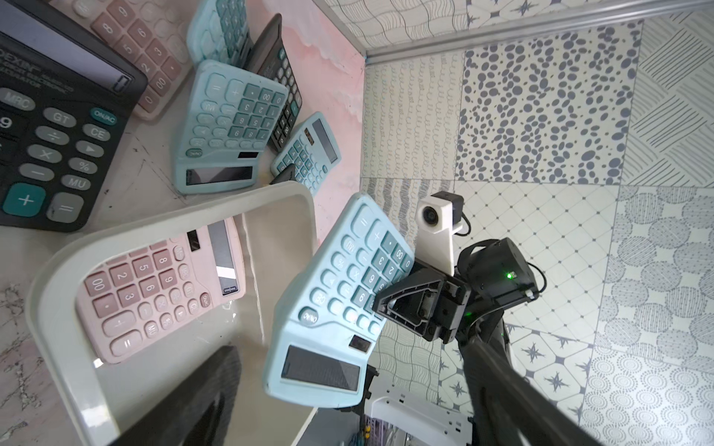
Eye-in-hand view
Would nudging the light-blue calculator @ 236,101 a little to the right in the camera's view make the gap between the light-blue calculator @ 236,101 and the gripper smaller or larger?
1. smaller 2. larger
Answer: 1.
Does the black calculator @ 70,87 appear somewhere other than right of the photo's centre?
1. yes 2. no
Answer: 1.
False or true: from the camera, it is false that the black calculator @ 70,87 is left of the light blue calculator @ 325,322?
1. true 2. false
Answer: 2.
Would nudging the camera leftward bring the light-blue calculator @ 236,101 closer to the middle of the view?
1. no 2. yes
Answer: 2.
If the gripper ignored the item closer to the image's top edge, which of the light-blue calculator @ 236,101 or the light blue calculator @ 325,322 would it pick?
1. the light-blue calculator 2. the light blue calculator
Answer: 2.
